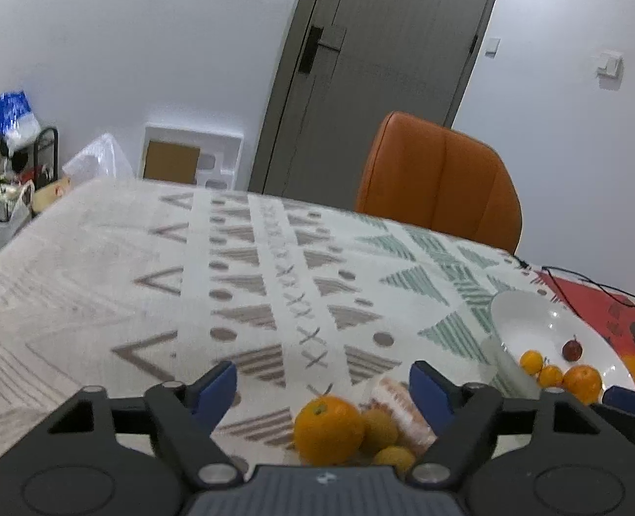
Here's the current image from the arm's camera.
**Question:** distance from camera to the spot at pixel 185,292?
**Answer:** 0.27 meters

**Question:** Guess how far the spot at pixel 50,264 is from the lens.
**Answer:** 0.25 meters

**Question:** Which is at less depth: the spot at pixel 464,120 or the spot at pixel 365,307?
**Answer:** The spot at pixel 365,307

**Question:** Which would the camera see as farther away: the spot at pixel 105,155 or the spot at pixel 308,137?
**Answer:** The spot at pixel 308,137

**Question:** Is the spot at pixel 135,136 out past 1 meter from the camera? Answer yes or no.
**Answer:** Yes

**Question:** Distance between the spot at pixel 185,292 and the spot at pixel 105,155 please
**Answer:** 1.35 meters

